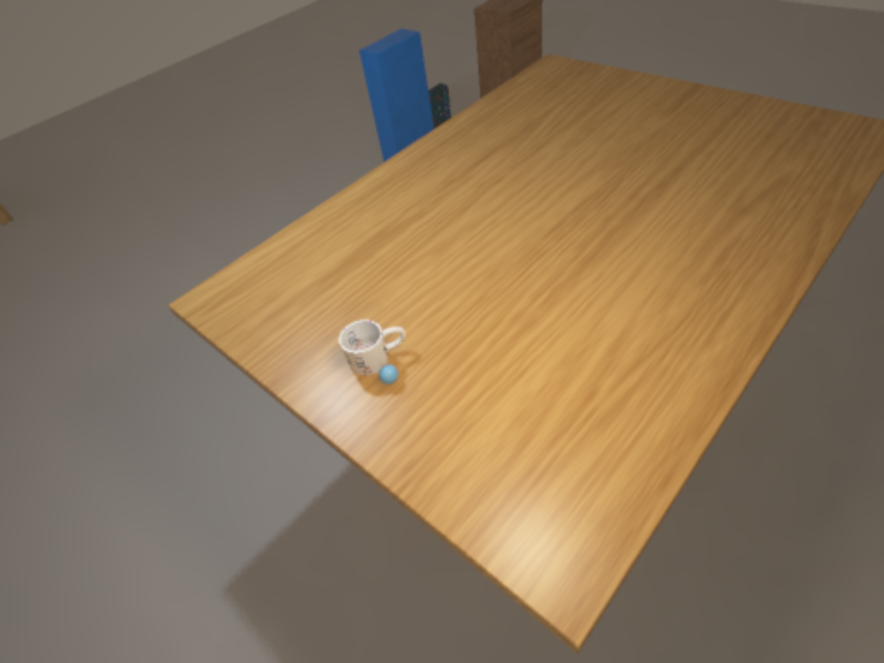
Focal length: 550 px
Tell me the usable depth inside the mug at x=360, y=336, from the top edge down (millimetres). 54
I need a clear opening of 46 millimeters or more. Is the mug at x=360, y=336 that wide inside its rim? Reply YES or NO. YES
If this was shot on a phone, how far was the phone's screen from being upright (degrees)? 47
